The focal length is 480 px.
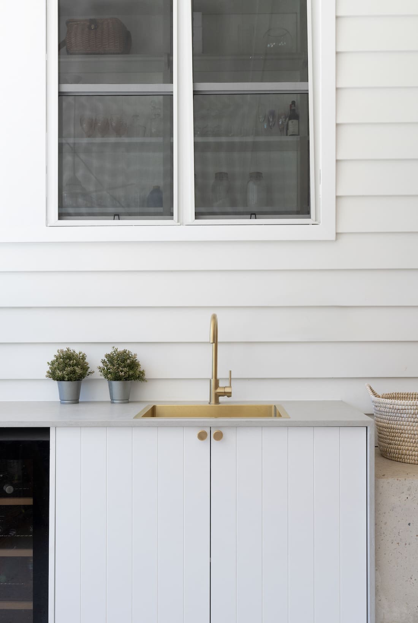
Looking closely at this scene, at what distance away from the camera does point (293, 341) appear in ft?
6.49

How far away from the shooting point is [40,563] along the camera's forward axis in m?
1.52

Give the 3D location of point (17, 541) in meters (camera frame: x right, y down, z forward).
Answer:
(-0.62, 0.74, 1.54)

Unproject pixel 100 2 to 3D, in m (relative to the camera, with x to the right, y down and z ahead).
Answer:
(-0.46, -1.30, 2.01)

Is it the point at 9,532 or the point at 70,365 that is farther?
the point at 70,365

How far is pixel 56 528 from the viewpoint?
152cm

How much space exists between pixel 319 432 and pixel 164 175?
3.93 ft

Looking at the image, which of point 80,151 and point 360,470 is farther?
point 80,151

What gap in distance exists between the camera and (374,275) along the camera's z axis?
1979 millimetres

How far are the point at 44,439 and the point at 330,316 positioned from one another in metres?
1.19

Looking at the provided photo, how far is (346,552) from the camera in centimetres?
150

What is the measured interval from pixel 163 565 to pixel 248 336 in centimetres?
89

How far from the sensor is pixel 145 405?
1847 millimetres

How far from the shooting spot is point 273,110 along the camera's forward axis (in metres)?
2.01

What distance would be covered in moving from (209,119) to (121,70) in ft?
1.38

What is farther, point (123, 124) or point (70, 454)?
point (123, 124)

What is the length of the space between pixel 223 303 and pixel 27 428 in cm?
88

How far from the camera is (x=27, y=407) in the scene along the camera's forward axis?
182 cm

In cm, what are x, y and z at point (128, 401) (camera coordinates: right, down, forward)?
(-32, 36, 190)

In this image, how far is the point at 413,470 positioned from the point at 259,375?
0.66m

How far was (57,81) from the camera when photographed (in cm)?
200
